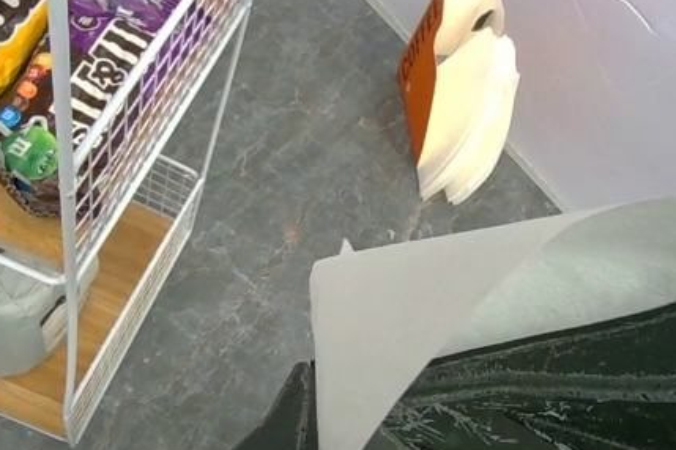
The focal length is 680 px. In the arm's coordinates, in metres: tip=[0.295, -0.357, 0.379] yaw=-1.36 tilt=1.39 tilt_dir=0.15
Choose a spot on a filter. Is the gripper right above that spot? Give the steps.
Filter: at (408, 307)
Where the gripper would land: (322, 379)
Error right in the image: about 0.001 m
Error up in the image: about -0.004 m
Image right, in the arm's axes = (cos(yaw), sin(yaw)) = (cos(-1.36), sin(-1.36)) = (0.209, -0.978)
Image up, in the arm's axes = (-sin(yaw), cos(yaw)) = (0.978, 0.209)
Move = error right * image right + error up * image up = 0.001 * (0.209, -0.978) + (-0.004) * (0.978, 0.209) = (-0.004, -0.002) m
Goal = tip + move = (0.295, -0.357) + (-0.004, -0.002) = (0.291, -0.359) m
Distance to move = sqrt((-0.004)^2 + (-0.002)^2) = 0.004 m
Lined up (within 0.02 m)? 0.004 < 0.02, so yes
